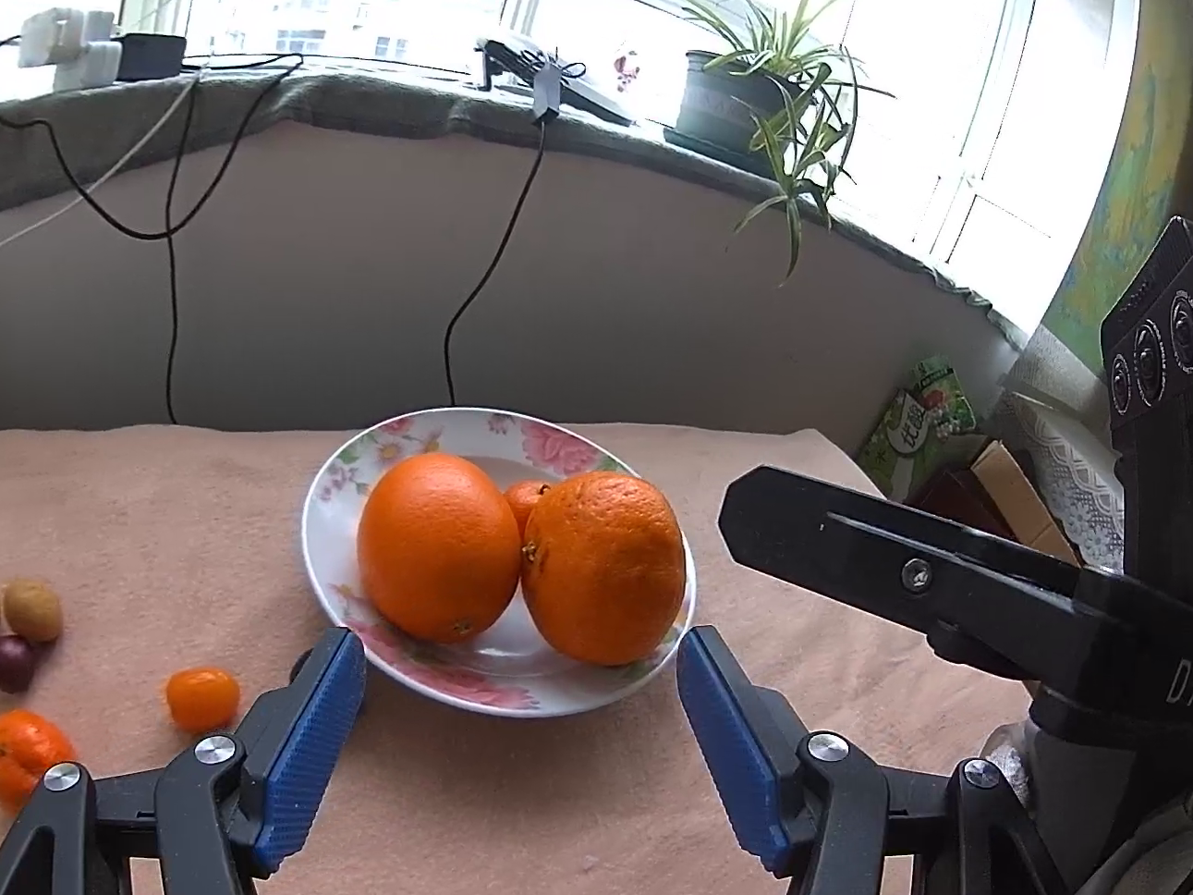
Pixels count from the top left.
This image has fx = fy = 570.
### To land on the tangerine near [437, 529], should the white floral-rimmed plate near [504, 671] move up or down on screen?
up

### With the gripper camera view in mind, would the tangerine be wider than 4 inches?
No

